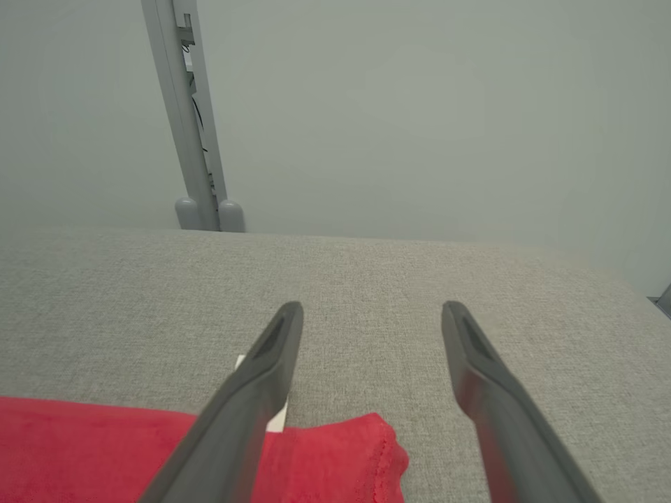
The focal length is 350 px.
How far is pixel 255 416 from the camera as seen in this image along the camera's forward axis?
0.226 ft

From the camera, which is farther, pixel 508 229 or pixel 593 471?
pixel 508 229

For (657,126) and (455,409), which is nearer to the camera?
(455,409)

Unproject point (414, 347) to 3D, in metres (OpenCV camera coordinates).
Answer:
(0.047, 0.057, 0.198)

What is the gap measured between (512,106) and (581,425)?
1.553ft

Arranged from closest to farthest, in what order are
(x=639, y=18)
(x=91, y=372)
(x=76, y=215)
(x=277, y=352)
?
(x=277, y=352) < (x=91, y=372) < (x=639, y=18) < (x=76, y=215)

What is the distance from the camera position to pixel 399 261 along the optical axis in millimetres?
286

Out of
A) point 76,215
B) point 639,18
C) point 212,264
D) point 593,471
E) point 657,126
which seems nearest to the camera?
point 593,471

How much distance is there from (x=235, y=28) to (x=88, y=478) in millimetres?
510

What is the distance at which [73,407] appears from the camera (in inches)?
6.10

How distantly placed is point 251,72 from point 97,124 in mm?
247

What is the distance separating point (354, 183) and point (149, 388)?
0.466 metres

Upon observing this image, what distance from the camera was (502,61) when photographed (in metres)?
0.469

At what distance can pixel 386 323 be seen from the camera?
0.707 ft

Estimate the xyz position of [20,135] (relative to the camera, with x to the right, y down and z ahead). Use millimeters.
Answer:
(-475, -174, 557)

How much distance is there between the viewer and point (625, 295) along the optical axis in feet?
0.864

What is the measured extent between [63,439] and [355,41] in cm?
50.4

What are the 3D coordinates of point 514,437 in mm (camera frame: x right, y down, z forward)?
(34, 36, 60)

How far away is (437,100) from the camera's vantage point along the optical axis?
0.503 meters

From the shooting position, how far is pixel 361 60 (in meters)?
0.484

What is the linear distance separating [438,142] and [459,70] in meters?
0.100

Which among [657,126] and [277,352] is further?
[657,126]

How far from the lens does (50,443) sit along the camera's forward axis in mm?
138
